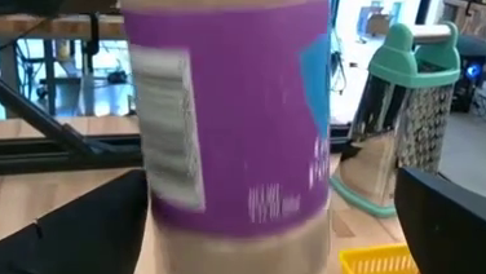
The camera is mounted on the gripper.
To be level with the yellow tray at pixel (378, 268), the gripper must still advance 23.5 cm.
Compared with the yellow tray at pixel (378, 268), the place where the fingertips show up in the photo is higher.
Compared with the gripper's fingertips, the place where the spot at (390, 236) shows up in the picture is lower.
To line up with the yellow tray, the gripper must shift right.
